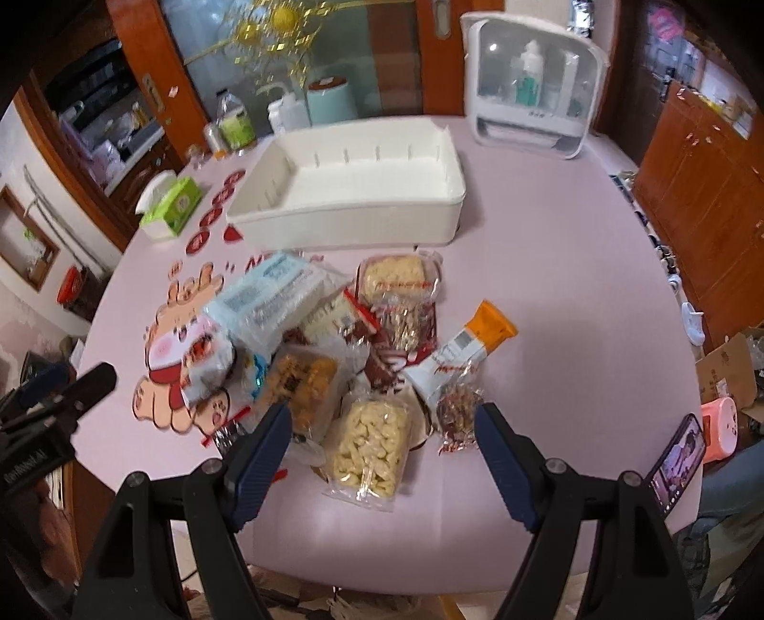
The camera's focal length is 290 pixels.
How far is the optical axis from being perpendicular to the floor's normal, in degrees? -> 60 degrees.
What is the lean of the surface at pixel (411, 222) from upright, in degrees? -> 6 degrees.
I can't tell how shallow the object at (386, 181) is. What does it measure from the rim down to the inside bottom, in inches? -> 3 inches.
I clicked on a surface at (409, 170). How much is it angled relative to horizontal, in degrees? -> 3 degrees.
